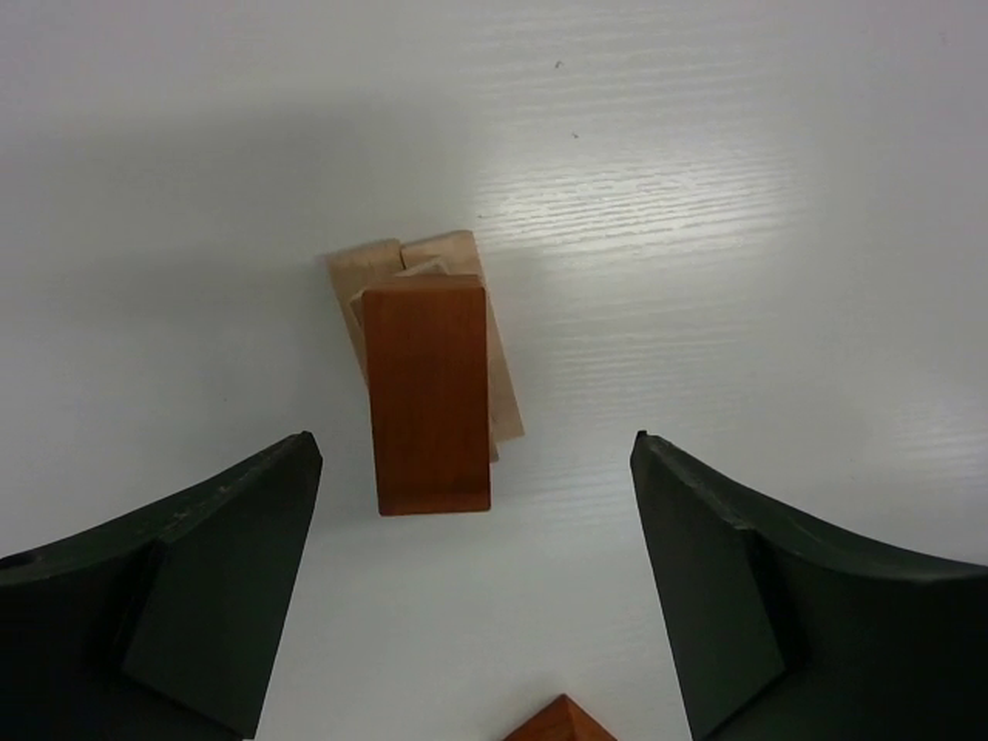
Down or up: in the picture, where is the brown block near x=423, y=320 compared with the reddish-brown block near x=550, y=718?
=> up
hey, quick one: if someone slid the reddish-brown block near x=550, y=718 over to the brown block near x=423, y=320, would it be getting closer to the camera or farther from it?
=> closer
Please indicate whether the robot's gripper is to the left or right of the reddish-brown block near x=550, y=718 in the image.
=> left
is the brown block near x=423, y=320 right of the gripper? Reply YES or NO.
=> NO
